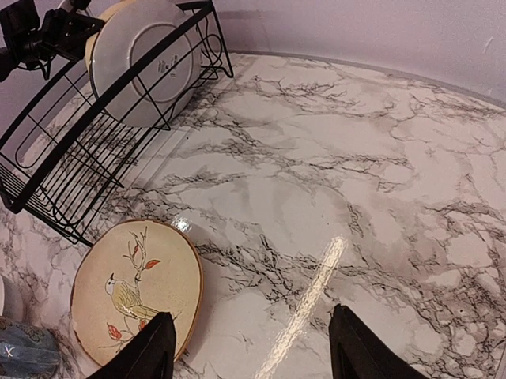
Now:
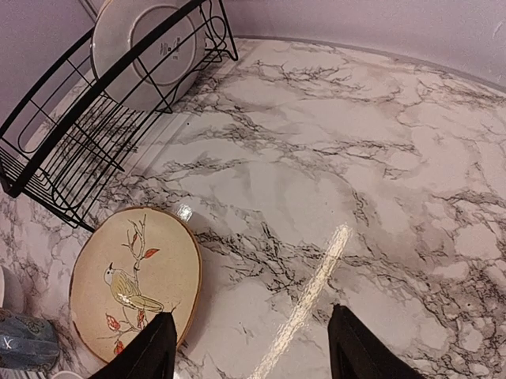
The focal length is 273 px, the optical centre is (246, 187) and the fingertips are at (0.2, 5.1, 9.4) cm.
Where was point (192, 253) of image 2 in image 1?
[193, 264]
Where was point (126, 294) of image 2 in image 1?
[128, 304]
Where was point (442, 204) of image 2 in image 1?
[434, 215]
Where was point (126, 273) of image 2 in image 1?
[127, 284]
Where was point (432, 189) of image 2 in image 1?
[424, 200]
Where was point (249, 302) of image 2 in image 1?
[248, 311]
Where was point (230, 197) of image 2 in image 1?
[229, 210]
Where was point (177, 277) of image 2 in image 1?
[178, 288]
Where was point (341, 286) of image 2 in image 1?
[337, 295]
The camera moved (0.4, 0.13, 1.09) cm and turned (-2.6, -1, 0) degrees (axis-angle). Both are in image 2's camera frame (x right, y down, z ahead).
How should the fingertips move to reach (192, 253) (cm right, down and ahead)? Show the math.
Match in image 1: (193, 264)
Lens distortion: small
With the camera's turn undone = (193, 264) rotated by (2.6, 1, 0) degrees = (199, 251)
Disparity in x = 199 - 192 = 7 px, too small to triangulate
Estimated depth ≈ 27.5 cm
Right of the camera ≈ -5.7 cm
Down from the camera ≈ 6.8 cm
Offset = (right, down, depth) - fingertips = (-5.7, 6.8, 27.5) - (0.2, 5.1, 9.4) = (-5.9, 1.7, 18.1) cm
Would the fingertips close on that exact spot? no
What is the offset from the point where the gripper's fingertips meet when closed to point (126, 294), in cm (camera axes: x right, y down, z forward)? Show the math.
Match in image 1: (128, 304)
Lens distortion: too large to triangulate
Estimated depth ≈ 28.2 cm
Right of the camera ≈ -14.1 cm
Down from the camera ≈ 12.6 cm
Offset = (right, down, depth) - fingertips = (-14.1, 12.6, 28.2) - (0.2, 5.1, 9.4) = (-14.3, 7.5, 18.8) cm
Would the fingertips close on that exact spot? no
